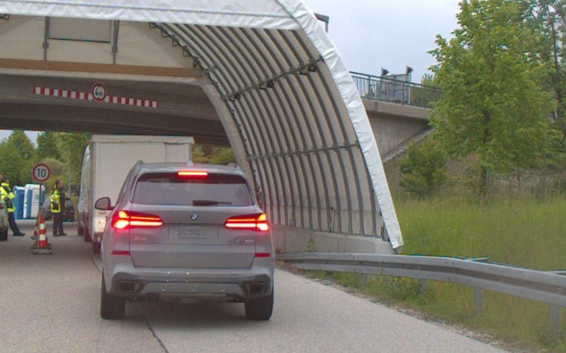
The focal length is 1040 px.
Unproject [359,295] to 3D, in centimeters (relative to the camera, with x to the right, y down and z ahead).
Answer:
(110, 165, 1511)

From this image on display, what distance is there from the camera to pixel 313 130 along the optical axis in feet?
77.1

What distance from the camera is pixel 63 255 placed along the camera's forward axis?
22.2 m

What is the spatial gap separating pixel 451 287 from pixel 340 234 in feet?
21.3

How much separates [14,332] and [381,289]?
7124mm

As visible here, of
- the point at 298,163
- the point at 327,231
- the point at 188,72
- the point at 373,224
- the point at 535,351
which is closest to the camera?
the point at 535,351

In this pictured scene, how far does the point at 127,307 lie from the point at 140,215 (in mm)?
1192

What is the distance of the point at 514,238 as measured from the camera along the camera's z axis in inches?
665

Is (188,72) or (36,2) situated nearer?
(36,2)

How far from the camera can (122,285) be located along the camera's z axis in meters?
11.0

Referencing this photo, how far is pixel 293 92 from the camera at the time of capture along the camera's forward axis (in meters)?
23.7

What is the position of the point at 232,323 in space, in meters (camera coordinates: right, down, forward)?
(-0.57, 1.58, 11.62)

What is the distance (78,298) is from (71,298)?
3.7 inches

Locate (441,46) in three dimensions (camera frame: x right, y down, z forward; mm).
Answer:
(4698, -3676, 30999)

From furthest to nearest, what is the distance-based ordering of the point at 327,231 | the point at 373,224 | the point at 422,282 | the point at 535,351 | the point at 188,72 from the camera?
the point at 188,72 → the point at 327,231 → the point at 373,224 → the point at 422,282 → the point at 535,351

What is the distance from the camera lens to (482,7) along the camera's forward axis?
102ft

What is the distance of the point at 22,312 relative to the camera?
12051mm

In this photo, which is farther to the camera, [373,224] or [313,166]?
[313,166]

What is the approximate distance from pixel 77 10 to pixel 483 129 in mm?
14939

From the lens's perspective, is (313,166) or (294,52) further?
(313,166)

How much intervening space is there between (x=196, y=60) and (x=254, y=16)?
10.1 m

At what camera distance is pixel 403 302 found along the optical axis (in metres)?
14.3

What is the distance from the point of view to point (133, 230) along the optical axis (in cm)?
1101
